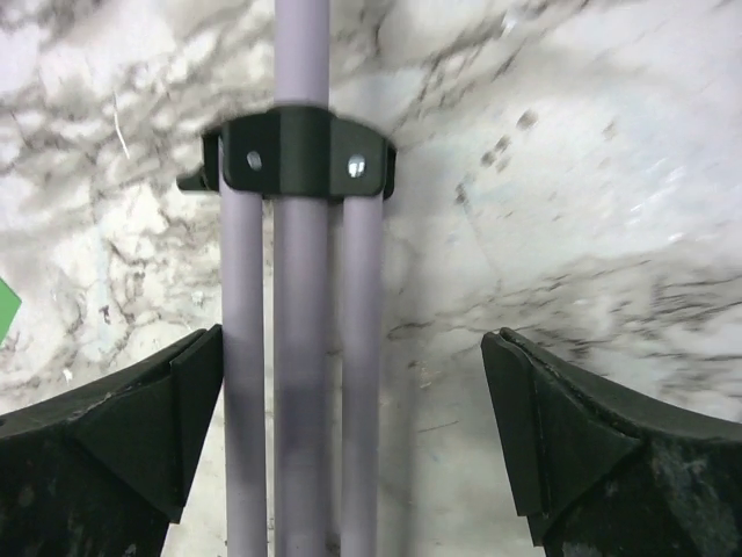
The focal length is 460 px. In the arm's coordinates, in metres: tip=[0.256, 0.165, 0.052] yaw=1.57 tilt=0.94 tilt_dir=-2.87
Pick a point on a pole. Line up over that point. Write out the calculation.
Pole: at (362, 211)
Going straight down, the gripper lands at: (356, 341)
Gap right in the picture ≈ 0.004 m
Gap up in the picture ≈ 0.042 m
Picture right, in the arm's axes = (cos(yaw), sin(yaw)) = (cos(1.57), sin(1.57)) = (0.001, 1.000)
Picture up, in the arm's axes = (-sin(yaw), cos(yaw)) = (-1.000, 0.001)
Move = gap right × picture right + gap up × picture up = 0.004 × (0.001, 1.000) + 0.042 × (-1.000, 0.001) = (-0.042, 0.004) m
Goal = tip + move = (0.256, 0.165) + (-0.042, 0.004) = (0.214, 0.169) m
Distance to move = √((-0.042)² + 0.004²) = 0.042 m
Lined up before moving (within 0.02 m)? 0.042 ≥ 0.02, so no
